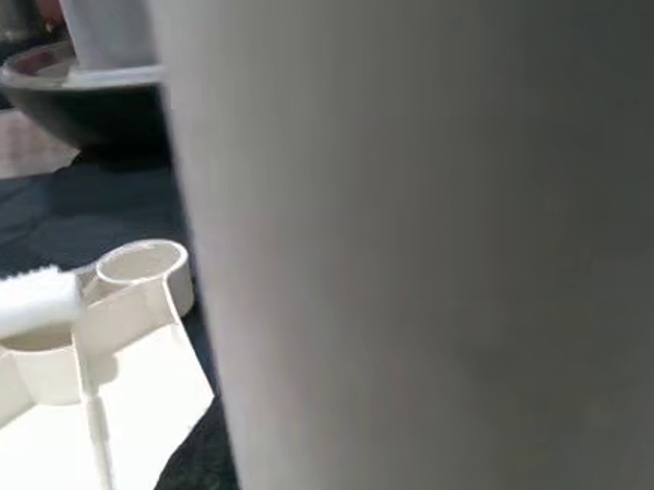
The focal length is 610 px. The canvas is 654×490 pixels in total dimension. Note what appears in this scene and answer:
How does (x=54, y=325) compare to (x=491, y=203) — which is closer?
(x=491, y=203)

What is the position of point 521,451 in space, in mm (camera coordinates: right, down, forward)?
(18, 19, 53)

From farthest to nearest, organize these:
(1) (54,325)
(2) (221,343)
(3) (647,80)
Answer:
(1) (54,325) → (2) (221,343) → (3) (647,80)

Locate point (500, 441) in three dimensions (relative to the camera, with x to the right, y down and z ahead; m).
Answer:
(0.016, 0.018, 0.053)

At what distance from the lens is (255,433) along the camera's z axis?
0.06m

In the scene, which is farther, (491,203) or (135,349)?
(135,349)

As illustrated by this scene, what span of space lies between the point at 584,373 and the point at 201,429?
0.05 meters

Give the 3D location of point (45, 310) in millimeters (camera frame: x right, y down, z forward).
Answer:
(-139, 33, 307)

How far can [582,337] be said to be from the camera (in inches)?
1.88

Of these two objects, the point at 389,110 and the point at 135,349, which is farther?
the point at 135,349

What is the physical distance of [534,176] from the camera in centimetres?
4.4

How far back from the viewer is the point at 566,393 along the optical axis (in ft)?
0.16

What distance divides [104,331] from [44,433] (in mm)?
57

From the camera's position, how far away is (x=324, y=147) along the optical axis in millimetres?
46

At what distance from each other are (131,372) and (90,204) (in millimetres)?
260

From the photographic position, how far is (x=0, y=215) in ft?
1.73

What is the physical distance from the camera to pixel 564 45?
0.132 feet

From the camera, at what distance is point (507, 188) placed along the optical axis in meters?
0.04

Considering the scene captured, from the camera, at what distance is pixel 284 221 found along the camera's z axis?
50 millimetres

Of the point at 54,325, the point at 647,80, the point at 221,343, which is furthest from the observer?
the point at 54,325

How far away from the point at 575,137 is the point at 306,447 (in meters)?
0.04

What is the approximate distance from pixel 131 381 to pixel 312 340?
10.79 inches

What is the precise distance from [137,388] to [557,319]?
0.919 ft
